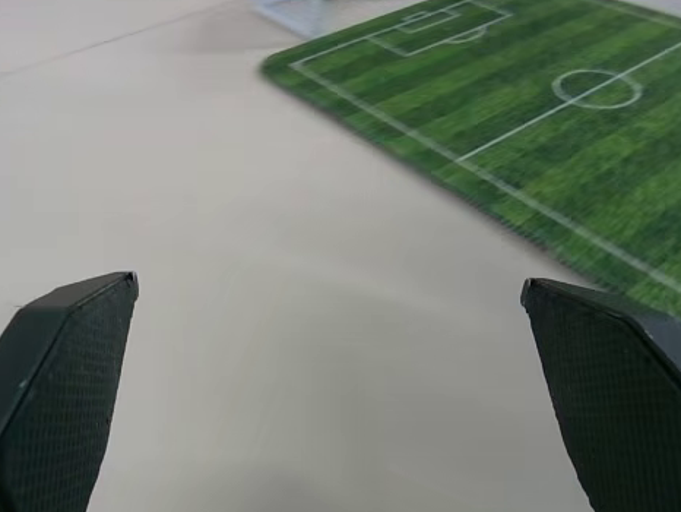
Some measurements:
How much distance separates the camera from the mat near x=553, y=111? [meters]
0.244 meters
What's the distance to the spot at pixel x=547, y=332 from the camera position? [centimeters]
9.9 centimeters
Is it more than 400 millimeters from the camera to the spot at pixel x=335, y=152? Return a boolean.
false
